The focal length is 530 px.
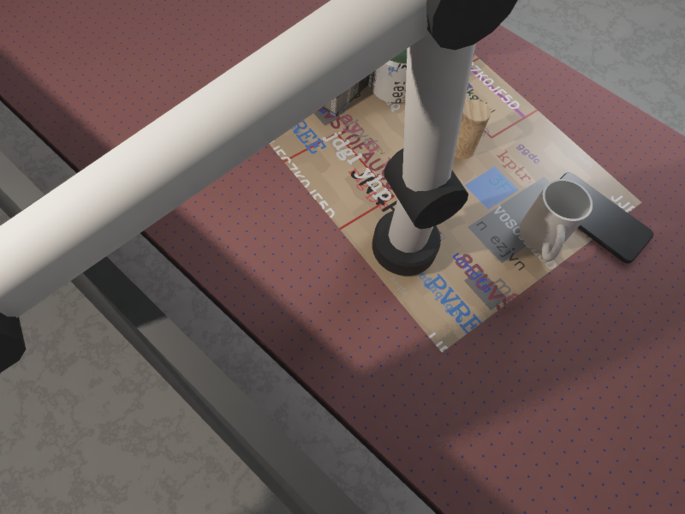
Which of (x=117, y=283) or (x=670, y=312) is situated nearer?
(x=117, y=283)

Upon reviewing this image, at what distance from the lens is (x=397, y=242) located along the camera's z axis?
27.06 inches

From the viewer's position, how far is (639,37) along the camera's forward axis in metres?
2.172

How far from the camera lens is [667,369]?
0.682 metres

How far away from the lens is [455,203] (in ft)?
1.953

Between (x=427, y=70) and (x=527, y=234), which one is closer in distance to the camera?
(x=427, y=70)

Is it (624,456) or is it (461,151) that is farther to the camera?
(461,151)

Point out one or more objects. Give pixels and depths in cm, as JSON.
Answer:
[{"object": "phone", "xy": [613, 225], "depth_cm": 77.0}, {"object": "cylinder", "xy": [472, 128], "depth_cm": 75.9}, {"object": "mug", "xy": [550, 224], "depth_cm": 69.7}]

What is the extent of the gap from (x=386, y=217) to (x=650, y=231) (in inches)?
15.35

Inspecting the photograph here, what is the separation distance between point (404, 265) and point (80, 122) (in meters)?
0.539

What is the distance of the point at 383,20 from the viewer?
0.331 meters

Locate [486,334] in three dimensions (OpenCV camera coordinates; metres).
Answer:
(0.188, 0.101, 0.690)

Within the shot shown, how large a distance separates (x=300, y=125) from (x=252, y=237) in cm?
21.3

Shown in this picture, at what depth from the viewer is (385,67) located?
0.803m

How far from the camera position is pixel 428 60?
40.0 centimetres

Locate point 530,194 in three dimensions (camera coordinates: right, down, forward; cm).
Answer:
(28.2, -9.3, 79.7)

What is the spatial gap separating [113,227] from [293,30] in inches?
6.59

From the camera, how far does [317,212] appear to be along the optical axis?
2.494 feet
